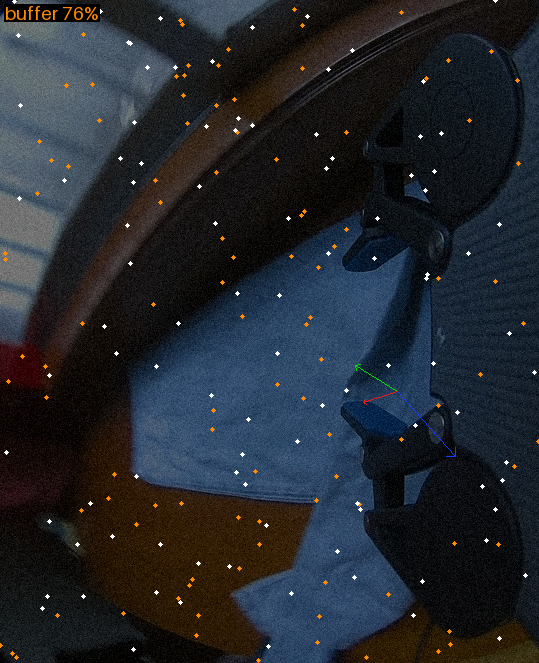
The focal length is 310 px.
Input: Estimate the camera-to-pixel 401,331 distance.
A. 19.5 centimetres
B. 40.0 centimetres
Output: A.
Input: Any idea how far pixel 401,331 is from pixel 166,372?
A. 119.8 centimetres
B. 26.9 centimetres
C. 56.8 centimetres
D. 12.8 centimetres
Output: B.
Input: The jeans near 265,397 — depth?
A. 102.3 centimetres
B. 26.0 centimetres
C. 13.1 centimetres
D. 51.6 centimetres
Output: B.
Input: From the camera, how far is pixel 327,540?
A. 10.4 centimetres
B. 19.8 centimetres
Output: B.
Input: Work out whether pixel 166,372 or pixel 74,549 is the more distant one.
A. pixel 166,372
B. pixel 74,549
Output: B.
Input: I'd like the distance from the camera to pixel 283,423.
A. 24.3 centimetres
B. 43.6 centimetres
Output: A.
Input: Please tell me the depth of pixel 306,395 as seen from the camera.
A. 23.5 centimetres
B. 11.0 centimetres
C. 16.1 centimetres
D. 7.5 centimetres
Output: A.
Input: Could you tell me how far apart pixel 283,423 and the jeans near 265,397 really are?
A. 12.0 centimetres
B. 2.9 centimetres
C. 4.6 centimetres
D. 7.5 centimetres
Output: B.
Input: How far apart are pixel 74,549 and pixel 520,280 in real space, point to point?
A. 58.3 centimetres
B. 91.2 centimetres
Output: B.
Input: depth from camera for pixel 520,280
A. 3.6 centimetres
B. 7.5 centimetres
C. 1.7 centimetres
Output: A.
